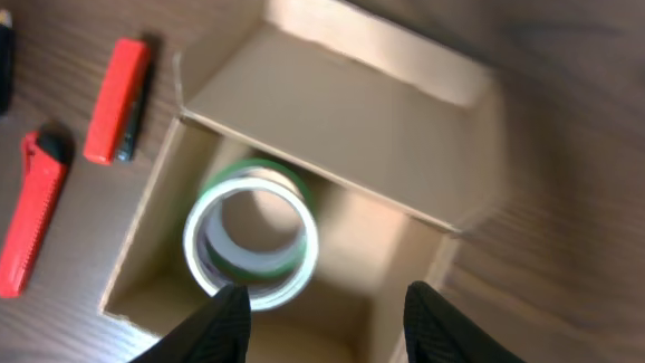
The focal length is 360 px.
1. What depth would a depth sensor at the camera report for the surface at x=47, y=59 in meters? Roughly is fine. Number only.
0.32
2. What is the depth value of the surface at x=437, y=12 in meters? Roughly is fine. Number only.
0.33
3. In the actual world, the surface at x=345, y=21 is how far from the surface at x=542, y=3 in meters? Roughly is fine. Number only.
0.19
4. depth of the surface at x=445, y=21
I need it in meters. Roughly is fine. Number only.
0.33
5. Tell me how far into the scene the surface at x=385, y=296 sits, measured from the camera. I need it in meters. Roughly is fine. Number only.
0.30
